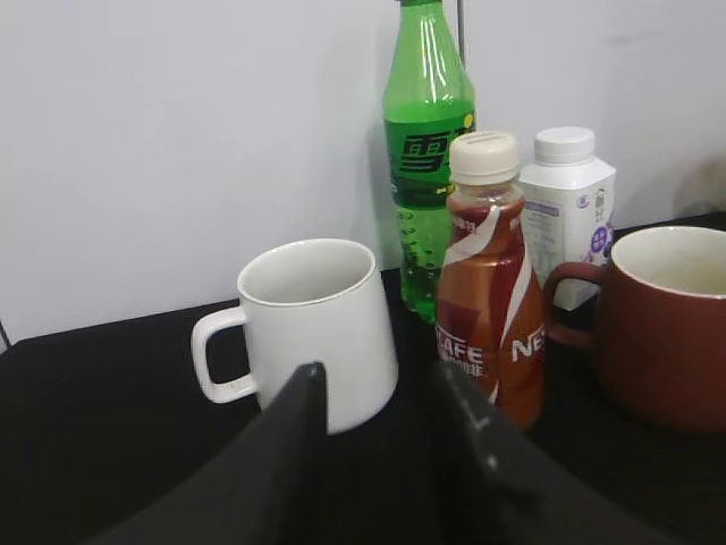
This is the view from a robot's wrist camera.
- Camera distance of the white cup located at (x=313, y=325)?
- From the lens, the white cup located at (x=313, y=325) is about 27.0 centimeters away.
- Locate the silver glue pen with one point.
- I can't tell, because I don't see any silver glue pen.
